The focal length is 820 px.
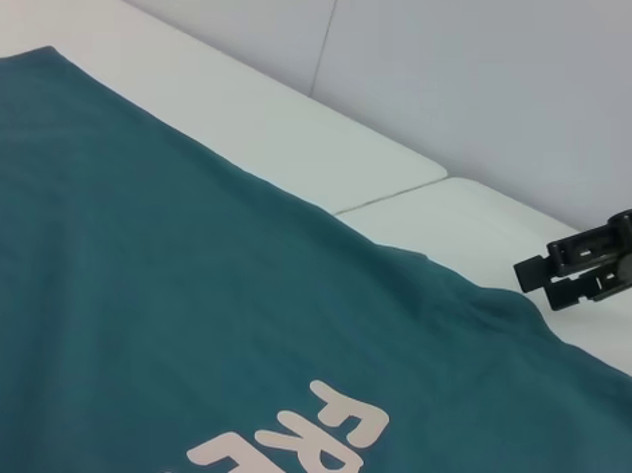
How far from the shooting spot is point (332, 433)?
0.401 meters

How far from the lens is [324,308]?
51.0 cm

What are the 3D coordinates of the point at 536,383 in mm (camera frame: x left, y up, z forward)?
(-134, -90, 500)

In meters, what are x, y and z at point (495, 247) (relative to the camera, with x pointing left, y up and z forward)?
(-0.151, -0.009, 0.693)

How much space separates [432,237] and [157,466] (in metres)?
0.376

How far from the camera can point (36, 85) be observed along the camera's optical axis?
70.9 cm

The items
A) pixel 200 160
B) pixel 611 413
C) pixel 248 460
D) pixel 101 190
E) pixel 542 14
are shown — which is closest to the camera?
pixel 248 460

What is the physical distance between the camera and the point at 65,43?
84.4 cm

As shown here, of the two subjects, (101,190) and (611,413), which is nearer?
(611,413)

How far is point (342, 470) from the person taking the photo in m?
0.379

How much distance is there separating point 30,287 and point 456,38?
0.536 m

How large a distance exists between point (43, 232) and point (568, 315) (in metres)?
0.377

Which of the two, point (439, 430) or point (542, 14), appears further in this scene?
point (542, 14)

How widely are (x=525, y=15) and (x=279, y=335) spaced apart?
465 mm

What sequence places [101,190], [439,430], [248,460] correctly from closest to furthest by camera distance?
[248,460], [439,430], [101,190]

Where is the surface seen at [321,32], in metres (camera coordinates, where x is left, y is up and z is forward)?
(-0.006, 0.225, 0.918)

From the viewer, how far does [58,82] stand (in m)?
0.729

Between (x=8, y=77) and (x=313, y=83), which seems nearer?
(x=8, y=77)

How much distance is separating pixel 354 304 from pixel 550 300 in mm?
143

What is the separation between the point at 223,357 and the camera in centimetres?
43.3

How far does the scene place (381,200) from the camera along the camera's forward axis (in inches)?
28.22

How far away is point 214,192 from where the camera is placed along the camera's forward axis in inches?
24.40

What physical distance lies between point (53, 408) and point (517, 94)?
22.95 inches
